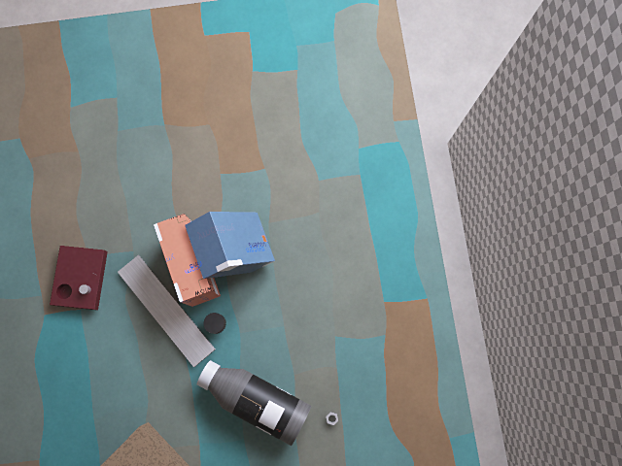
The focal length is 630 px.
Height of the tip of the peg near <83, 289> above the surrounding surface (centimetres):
1.0 cm
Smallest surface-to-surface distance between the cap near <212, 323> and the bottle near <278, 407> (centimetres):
3.0 cm
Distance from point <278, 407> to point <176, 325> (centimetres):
15.5 cm
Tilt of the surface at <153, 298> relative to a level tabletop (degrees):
0 deg
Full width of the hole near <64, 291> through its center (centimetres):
1.8 cm
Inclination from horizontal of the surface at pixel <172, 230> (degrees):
0 deg
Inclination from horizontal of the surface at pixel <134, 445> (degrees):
0 deg
